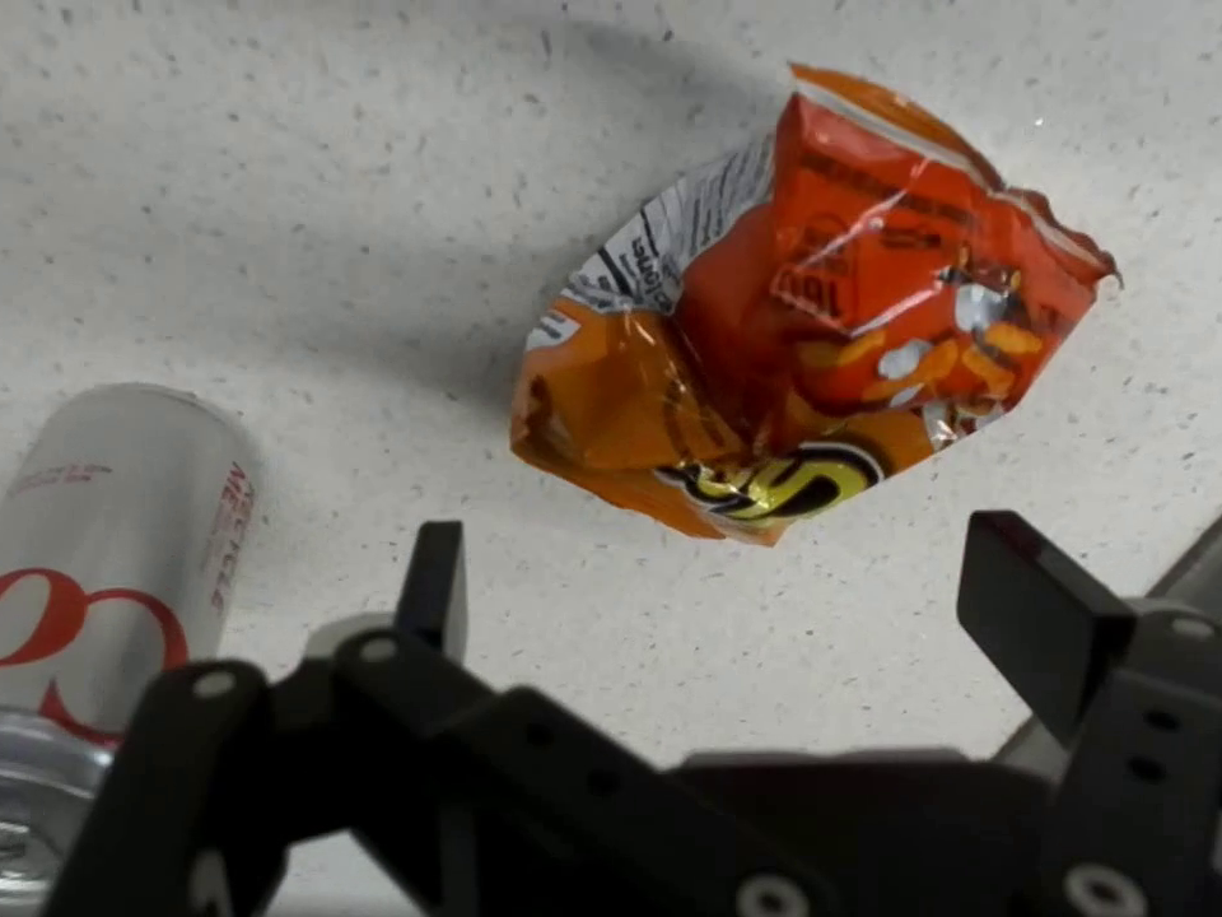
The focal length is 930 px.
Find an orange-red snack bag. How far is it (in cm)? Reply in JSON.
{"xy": [829, 303], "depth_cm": 15.6}
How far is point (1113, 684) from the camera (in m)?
0.099
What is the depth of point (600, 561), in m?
0.282
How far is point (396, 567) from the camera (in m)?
0.282
